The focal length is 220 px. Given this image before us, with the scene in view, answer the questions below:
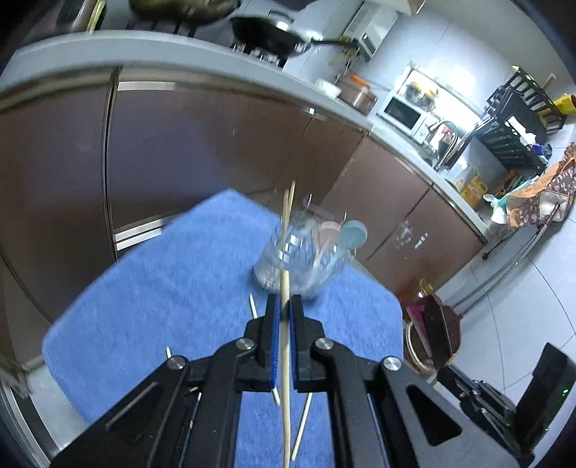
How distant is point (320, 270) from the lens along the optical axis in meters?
0.395

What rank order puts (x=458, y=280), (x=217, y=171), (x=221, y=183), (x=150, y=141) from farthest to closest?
(x=458, y=280) → (x=221, y=183) → (x=217, y=171) → (x=150, y=141)

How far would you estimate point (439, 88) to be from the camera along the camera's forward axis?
1073mm

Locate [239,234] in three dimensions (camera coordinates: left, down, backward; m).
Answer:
(0.102, -0.018, -0.485)

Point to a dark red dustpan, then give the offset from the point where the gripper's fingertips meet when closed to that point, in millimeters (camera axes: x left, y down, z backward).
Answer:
(431,323), offset (-683, 344, -680)

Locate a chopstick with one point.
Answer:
(286, 345)

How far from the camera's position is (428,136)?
119.7 cm

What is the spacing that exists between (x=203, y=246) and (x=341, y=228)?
265mm

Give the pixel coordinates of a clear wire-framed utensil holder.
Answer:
[302,259]

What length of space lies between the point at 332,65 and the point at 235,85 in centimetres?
135.0

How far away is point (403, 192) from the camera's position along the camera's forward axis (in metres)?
1.040

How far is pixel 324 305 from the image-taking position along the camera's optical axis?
450 millimetres

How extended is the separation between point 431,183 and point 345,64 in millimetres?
1131

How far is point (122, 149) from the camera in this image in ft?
0.862

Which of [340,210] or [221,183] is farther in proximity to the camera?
[340,210]

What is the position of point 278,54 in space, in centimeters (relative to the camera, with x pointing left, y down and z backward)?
(2.5, -67.0, -57.5)

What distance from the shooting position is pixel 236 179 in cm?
57.8

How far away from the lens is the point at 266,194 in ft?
2.514

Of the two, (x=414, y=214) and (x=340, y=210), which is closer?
(x=414, y=214)

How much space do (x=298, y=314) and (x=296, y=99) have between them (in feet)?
1.834

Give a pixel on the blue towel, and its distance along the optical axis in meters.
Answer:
(172, 295), 0.318 meters
